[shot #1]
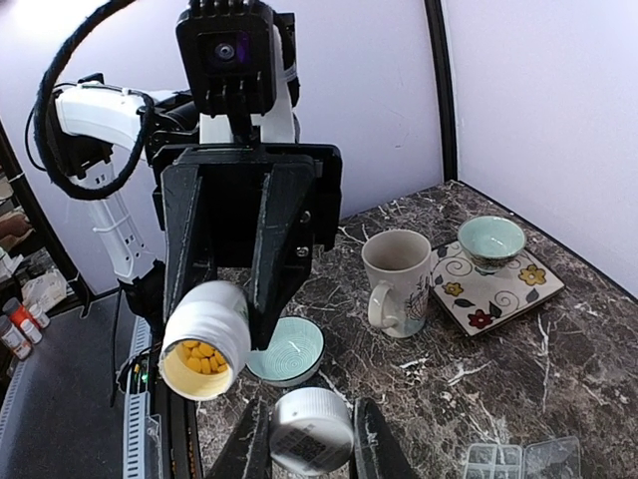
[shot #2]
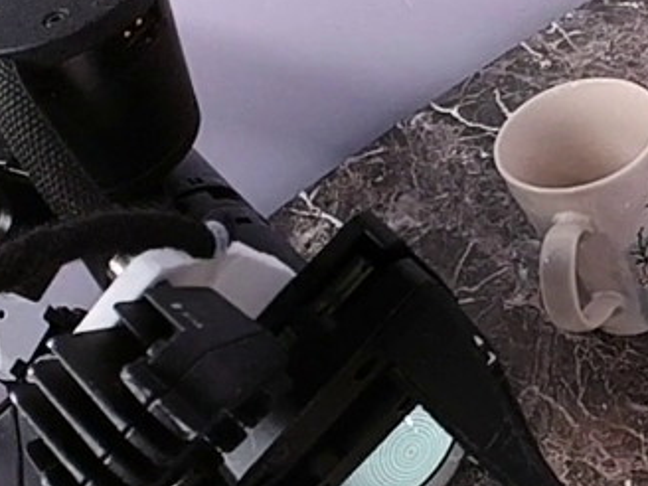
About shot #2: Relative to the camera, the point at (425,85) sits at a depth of 73 centimeters.
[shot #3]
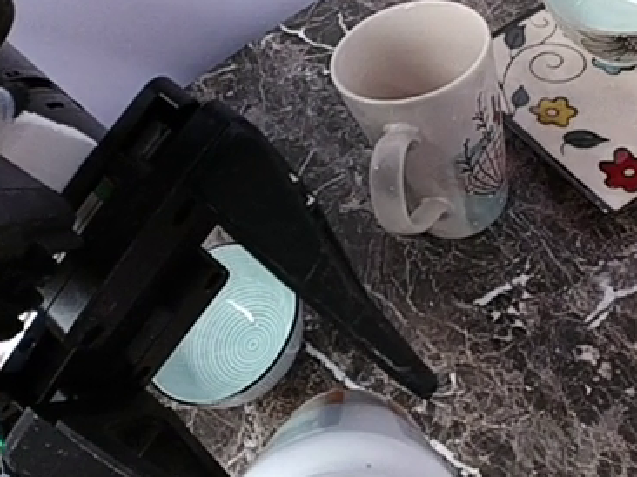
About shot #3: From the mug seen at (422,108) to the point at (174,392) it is 23 centimeters.
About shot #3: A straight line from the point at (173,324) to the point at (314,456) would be 8 centimeters long.
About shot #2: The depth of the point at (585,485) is 34 centimeters.
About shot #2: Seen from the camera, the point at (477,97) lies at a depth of 65 centimeters.
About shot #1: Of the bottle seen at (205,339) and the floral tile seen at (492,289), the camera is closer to the bottle.
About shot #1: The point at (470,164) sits 80 centimeters from the camera.
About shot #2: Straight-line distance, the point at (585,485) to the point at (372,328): 25 centimeters.
